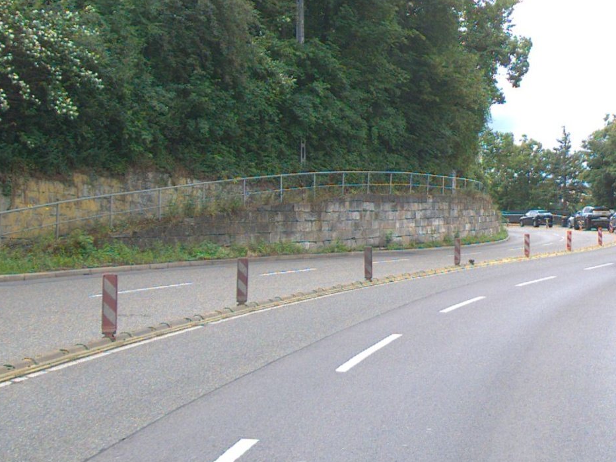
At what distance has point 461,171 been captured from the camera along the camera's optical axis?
56387 mm

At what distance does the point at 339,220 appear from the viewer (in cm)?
3578

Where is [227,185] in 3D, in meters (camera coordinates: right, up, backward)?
(-2.23, 1.22, -30.42)

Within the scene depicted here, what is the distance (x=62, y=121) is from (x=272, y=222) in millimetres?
7767

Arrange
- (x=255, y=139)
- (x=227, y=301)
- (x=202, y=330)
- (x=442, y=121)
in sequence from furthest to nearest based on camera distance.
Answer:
(x=442, y=121)
(x=255, y=139)
(x=227, y=301)
(x=202, y=330)

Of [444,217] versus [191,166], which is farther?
[444,217]

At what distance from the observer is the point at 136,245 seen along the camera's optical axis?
1051 inches

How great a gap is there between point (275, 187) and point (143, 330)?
22324 millimetres

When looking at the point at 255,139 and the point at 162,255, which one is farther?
the point at 255,139

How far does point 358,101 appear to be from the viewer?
39308 millimetres

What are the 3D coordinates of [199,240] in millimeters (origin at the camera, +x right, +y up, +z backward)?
(-2870, -234, -29127)

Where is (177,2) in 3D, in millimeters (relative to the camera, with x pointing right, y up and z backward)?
(-3566, 6004, -30008)

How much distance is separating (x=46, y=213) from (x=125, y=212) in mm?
3050

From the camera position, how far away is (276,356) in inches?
441

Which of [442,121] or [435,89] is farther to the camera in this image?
[442,121]

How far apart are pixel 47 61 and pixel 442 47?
23410 mm

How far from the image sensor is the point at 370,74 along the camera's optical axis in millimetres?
42518

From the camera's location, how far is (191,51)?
3042cm

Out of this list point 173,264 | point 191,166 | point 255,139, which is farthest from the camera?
point 255,139

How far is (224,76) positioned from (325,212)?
5626mm

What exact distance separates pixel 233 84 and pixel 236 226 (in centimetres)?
534

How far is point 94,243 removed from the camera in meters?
25.3

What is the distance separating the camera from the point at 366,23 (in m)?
38.2
